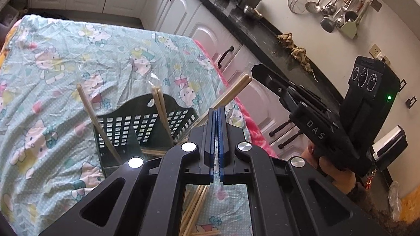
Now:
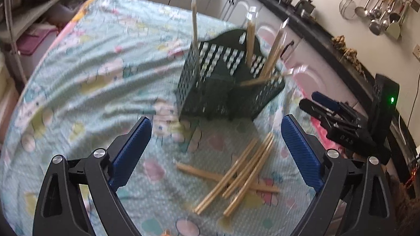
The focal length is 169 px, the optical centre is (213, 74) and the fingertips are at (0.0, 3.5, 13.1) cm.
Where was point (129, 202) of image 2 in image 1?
out of view
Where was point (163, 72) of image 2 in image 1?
[82, 131]
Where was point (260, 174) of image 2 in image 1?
[197, 223]
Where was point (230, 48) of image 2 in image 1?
[139, 116]
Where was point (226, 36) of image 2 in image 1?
[132, 103]
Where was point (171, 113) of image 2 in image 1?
[99, 180]
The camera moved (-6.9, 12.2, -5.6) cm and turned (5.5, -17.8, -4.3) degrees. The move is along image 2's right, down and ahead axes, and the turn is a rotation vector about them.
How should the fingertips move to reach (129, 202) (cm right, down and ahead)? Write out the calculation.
In image 1: out of view, so can't triangulate
Estimated depth ≈ 14.8 cm
Right of the camera ≈ -10.6 cm
Down from the camera ≈ 16.2 cm
Offset = (right, down, depth) - fingertips = (-10.6, 16.2, 14.8) - (0.0, 3.5, 13.1) = (-10.6, 12.7, 1.7) cm
Would the fingertips close on that exact spot? no
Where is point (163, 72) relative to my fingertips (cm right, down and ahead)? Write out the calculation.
In image 1: (82, 131)
Lens distortion: too large to triangulate
Estimated depth ≈ 34.5 cm
Right of the camera ≈ -10.7 cm
Down from the camera ≈ -0.6 cm
Offset = (right, down, depth) - fingertips = (-10.7, -0.6, 34.5) - (0.0, 3.5, 13.1) = (-10.7, -4.1, 21.4) cm
Would the fingertips close on that exact spot? no
